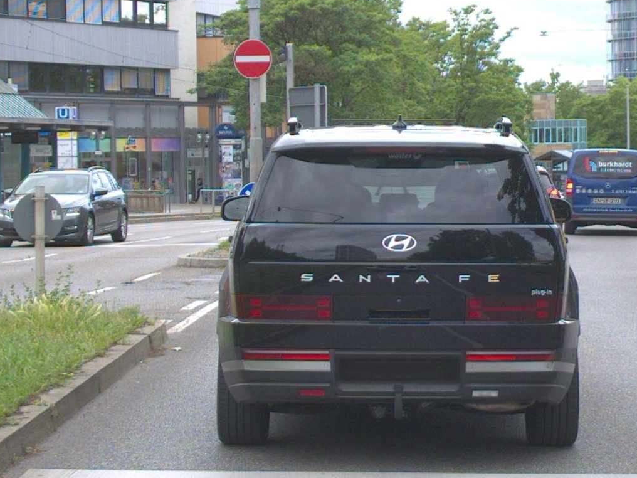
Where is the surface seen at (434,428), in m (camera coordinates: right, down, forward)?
(0.58, 0.93, 10.67)

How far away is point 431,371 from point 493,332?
1.11ft

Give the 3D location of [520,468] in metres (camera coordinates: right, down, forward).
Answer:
(0.99, 1.11, 10.49)

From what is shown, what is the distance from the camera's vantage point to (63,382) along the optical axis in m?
13.0

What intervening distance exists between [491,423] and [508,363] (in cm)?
41

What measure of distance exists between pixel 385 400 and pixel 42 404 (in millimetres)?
2761

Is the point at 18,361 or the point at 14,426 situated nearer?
the point at 14,426

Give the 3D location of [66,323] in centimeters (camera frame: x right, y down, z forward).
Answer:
(-177, 59, 1523)

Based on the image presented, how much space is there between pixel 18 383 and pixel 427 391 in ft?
10.4

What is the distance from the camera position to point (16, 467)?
10291 millimetres

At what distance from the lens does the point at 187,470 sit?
10690 mm

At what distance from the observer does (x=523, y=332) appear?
9956 millimetres

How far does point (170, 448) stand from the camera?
1152cm

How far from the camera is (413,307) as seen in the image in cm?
1001

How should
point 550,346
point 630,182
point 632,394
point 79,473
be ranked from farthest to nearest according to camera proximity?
point 630,182 → point 632,394 → point 79,473 → point 550,346

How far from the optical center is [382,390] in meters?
10.1

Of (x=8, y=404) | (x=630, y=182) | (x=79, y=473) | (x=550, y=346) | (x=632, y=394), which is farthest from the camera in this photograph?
(x=630, y=182)

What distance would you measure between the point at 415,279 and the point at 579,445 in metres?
1.38

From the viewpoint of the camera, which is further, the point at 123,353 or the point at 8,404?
the point at 123,353

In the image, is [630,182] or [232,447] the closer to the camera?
[232,447]

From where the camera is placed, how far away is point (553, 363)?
10.00 meters

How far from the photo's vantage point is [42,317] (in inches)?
608

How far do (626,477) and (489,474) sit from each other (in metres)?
0.68
